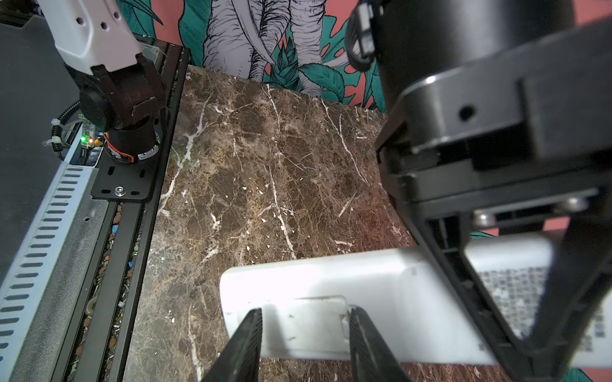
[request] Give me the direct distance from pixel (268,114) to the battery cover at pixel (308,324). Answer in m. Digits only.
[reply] 0.498
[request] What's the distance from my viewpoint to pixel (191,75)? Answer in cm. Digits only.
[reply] 50.2
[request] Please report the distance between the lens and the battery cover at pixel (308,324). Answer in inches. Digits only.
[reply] 4.1
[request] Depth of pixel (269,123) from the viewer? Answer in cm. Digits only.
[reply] 51.1
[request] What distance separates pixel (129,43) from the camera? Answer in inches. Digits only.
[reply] 9.7
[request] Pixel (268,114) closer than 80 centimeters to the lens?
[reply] yes
